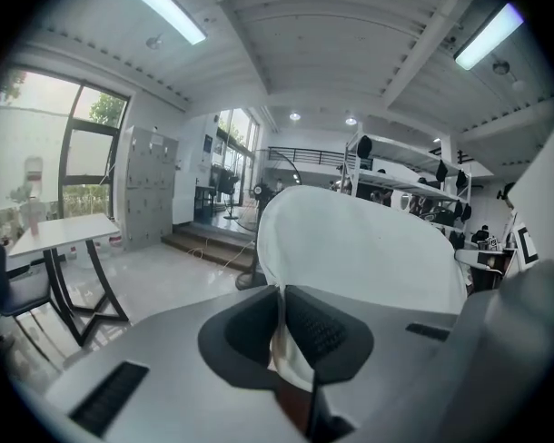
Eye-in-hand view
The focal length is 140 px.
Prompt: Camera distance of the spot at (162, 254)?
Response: Approximately 177.7 cm.

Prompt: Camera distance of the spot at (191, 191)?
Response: Approximately 266.3 cm.

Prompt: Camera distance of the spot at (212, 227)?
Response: Approximately 266.2 cm.

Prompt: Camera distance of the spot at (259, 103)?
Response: Approximately 198.2 cm.

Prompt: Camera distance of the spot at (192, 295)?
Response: Approximately 119.7 cm.

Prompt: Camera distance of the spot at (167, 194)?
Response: Approximately 214.0 cm.

